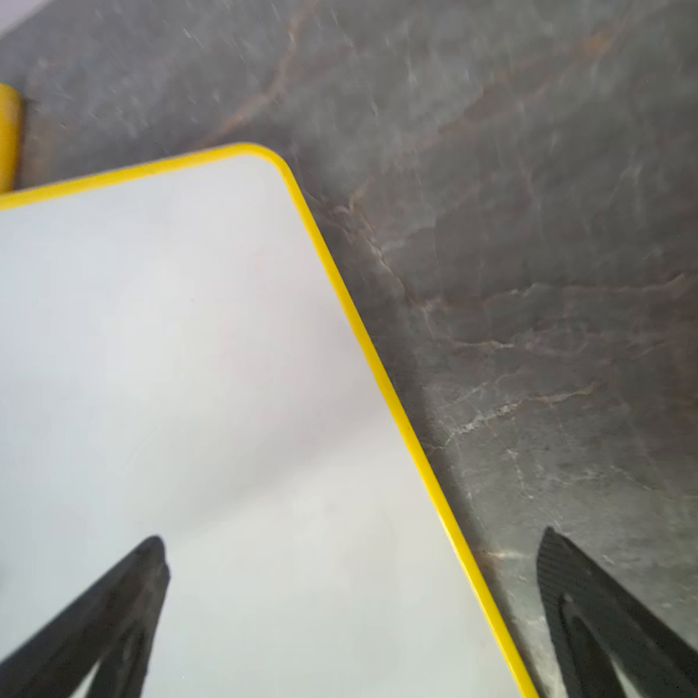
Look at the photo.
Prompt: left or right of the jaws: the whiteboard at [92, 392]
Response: Left.

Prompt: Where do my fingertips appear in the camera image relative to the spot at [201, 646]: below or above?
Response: Above.

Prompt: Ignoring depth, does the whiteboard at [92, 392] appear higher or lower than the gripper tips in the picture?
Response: Higher.

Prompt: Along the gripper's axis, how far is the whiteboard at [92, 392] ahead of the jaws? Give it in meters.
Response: 0.060 meters.

